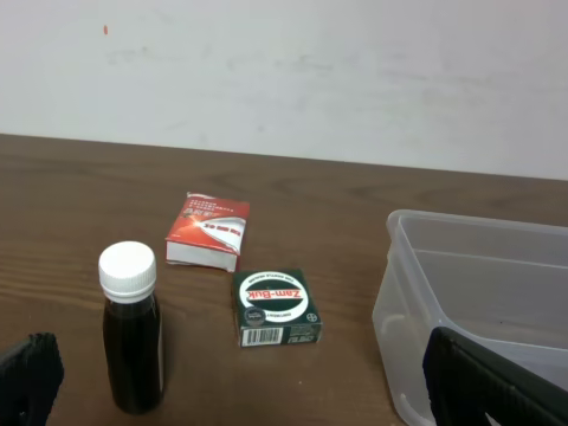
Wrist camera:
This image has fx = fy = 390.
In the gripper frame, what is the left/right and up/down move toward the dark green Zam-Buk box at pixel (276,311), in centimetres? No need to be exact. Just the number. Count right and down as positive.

[3, 13]

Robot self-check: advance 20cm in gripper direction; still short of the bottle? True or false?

False.

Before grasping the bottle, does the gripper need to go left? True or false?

True.

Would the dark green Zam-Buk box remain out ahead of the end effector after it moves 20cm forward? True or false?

False.

